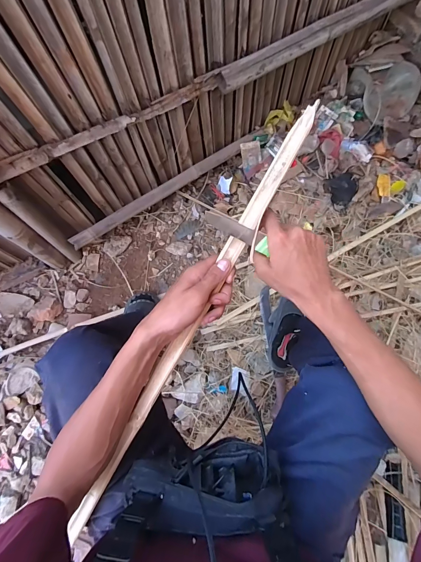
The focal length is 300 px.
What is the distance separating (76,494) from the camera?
39.8 cm

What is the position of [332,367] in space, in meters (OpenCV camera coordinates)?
(0.191, 0.135, 0.461)

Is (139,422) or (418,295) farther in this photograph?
(418,295)

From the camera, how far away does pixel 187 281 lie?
38.7 cm

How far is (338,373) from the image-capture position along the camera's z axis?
447 mm

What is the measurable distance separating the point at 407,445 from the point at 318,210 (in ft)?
2.88

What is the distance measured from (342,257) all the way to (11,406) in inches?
48.37

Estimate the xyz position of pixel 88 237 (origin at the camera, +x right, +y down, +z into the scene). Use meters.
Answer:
(-0.416, -0.149, 1.007)

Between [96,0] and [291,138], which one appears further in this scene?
[96,0]

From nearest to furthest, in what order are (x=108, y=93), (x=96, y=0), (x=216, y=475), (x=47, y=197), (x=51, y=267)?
(x=216, y=475) < (x=96, y=0) < (x=108, y=93) < (x=47, y=197) < (x=51, y=267)

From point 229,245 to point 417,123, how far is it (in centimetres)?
122.7

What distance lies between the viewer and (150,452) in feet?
1.72

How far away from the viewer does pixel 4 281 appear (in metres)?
1.12

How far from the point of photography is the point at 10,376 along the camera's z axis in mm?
1024

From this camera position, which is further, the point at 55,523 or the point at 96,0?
the point at 96,0

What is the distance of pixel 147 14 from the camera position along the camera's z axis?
65.0cm

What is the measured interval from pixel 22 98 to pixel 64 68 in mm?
114

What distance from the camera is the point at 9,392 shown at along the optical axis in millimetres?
1002

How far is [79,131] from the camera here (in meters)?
0.77

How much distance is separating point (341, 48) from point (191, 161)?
692mm

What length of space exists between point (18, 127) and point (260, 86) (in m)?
0.76

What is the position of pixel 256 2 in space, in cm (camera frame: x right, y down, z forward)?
(12.0, -71.7, 76.2)

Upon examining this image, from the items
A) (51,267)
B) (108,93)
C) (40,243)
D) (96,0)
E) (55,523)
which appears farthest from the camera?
(51,267)
